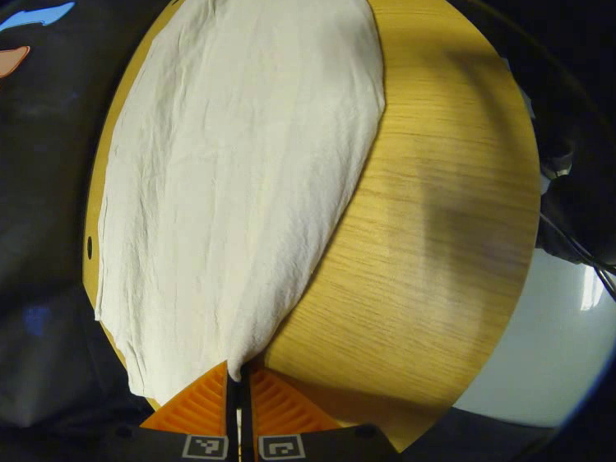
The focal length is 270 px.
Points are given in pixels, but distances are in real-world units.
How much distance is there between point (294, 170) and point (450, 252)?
0.242 ft

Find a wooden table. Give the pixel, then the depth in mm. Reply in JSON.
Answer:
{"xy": [425, 225], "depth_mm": 89}

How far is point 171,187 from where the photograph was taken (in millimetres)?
180

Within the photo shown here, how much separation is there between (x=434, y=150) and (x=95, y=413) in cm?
78.0

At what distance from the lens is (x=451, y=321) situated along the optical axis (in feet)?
0.264

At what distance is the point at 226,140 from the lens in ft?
0.488

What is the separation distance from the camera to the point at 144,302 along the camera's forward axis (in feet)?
0.646

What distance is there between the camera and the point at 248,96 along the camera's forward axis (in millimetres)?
140

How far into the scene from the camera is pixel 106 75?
37.6 centimetres

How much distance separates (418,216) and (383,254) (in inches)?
0.81

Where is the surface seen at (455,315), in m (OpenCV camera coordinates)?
(0.055, 0.031, 0.080)

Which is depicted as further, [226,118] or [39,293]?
[39,293]

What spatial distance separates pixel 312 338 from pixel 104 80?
69.8 centimetres

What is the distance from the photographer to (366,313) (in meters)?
0.099

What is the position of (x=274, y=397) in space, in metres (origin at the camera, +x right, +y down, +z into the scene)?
(-0.010, 0.079, 0.090)

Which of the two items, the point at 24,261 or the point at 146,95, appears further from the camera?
the point at 24,261

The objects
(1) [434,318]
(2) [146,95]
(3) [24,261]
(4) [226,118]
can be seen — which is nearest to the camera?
(1) [434,318]

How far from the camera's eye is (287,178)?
0.116 m
